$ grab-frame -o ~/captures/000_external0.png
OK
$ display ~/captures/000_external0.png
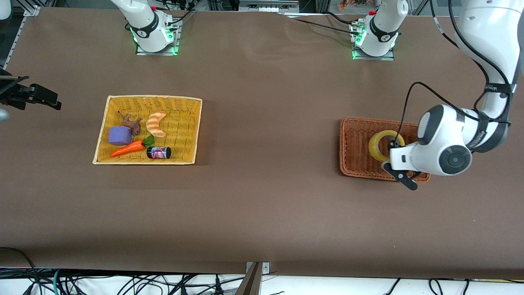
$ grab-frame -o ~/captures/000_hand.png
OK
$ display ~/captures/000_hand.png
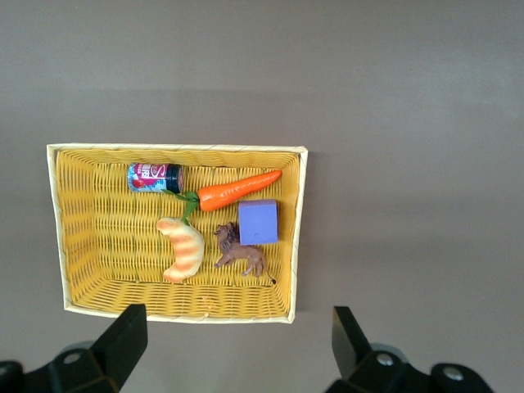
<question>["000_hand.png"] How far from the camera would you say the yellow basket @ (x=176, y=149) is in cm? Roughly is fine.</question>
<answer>Around 47 centimetres.</answer>
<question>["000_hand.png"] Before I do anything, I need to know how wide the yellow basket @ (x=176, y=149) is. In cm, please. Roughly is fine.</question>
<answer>Around 39 centimetres.</answer>
